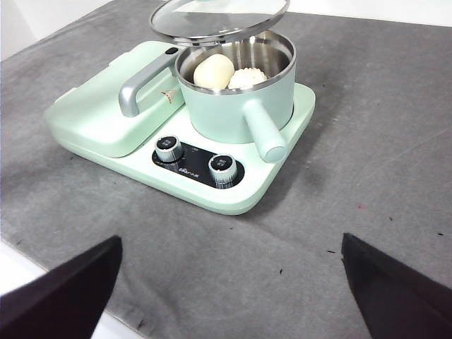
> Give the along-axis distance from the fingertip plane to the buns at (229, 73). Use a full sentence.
The along-axis distance from the fingertips to the buns at (229, 73) works out to 35.0 cm.
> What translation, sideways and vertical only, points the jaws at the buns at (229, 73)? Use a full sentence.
Depth aside, aligning with the buns at (229, 73) needs a move of 0.3 cm left and 3.6 cm up.
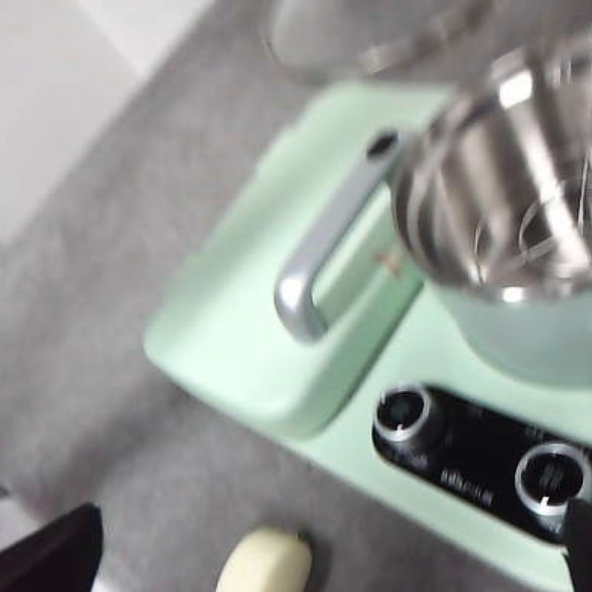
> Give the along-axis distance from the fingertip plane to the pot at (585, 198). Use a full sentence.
The along-axis distance from the fingertips to the pot at (585, 198) works out to 22.5 cm.
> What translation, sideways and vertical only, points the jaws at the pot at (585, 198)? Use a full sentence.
Depth aside, aligning with the pot at (585, 198) needs a move of 11.9 cm right and 2.7 cm up.
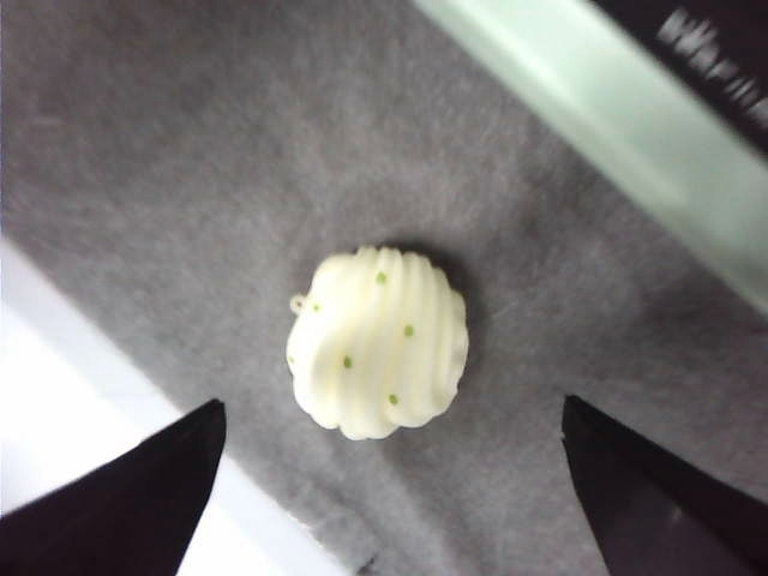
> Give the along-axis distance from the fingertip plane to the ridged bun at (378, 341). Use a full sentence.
The along-axis distance from the fingertips to the ridged bun at (378, 341) works out to 3.0 cm.
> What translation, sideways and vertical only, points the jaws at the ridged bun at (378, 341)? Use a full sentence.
Depth aside, aligning with the ridged bun at (378, 341) needs a move of 0.5 cm left and 0.4 cm up.
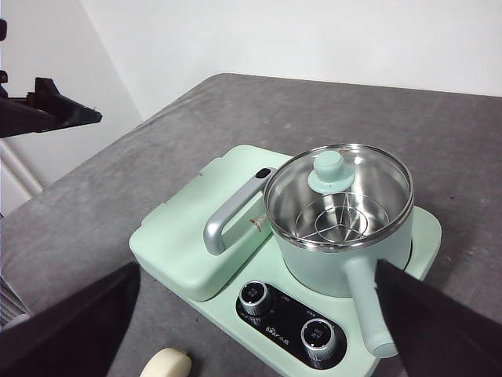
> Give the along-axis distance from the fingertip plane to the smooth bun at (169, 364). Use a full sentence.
The along-axis distance from the fingertips to the smooth bun at (169, 364) works out to 19.6 cm.
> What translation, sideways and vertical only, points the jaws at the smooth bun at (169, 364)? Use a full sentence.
Depth aside, aligning with the smooth bun at (169, 364) needs a move of 10.0 cm left and 25.7 cm down.
